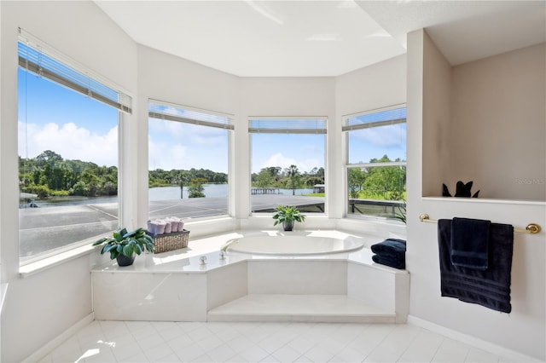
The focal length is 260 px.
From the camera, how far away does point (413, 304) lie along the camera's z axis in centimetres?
204

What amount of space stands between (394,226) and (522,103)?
162cm

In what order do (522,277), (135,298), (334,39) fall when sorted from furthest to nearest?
(334,39) > (135,298) > (522,277)

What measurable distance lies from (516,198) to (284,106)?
103 inches

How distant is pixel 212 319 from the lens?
6.82 ft

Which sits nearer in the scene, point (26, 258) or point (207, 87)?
point (26, 258)

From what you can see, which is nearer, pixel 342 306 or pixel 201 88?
pixel 342 306

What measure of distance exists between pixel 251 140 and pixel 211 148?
0.57m

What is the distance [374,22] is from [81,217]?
10.00 feet

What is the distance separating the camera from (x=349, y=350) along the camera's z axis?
174 centimetres

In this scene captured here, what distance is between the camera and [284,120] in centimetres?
364

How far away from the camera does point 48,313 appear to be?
5.71ft

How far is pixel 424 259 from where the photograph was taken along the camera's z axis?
6.52 feet

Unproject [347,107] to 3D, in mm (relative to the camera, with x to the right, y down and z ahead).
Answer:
(982, -970, 3438)

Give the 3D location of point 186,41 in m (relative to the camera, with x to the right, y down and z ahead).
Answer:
(-0.89, -1.44, 2.68)

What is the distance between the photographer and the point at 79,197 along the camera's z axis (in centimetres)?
220

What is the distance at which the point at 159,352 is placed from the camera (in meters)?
1.73

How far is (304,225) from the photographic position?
11.9 feet

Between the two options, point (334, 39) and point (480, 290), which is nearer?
point (480, 290)

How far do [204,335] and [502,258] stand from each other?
2.05 m

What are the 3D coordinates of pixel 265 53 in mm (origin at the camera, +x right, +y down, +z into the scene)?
(-80, -1425, 2900)

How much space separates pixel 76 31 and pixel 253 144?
7.17ft

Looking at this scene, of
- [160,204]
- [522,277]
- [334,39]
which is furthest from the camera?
[160,204]
